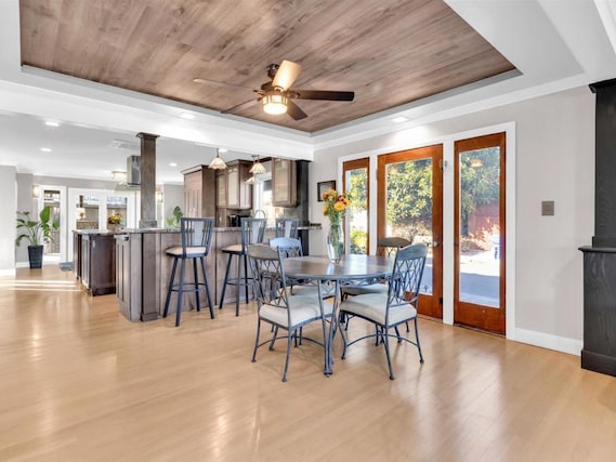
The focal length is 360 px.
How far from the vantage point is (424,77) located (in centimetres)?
320

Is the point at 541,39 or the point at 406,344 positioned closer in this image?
the point at 541,39

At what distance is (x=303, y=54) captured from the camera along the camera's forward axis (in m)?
2.74

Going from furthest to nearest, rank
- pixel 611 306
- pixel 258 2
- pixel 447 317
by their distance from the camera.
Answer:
1. pixel 447 317
2. pixel 611 306
3. pixel 258 2

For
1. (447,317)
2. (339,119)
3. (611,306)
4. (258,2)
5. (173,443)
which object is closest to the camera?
(173,443)

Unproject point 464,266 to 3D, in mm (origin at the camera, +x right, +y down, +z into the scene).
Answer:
(1640, 373, 3729)

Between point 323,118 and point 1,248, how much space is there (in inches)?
280

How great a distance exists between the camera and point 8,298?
4928mm

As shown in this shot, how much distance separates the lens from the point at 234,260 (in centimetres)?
475

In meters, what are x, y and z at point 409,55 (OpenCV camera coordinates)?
(0.80, -1.37, 2.79)

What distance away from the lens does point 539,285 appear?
3189 mm

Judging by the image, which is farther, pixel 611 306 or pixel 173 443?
pixel 611 306

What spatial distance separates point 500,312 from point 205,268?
320 cm

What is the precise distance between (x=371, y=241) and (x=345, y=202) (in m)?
1.79

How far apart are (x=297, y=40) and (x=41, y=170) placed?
28.1ft

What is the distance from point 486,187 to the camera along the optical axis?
3554 mm

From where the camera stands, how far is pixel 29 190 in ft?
27.6

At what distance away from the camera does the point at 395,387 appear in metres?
2.36

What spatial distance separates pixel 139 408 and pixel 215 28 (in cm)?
245

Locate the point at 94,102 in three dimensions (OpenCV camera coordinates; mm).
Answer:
(-2122, -1282, 3510)

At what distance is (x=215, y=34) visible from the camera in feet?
8.03

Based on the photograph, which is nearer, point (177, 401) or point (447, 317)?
point (177, 401)

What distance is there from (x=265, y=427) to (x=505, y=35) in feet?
8.85
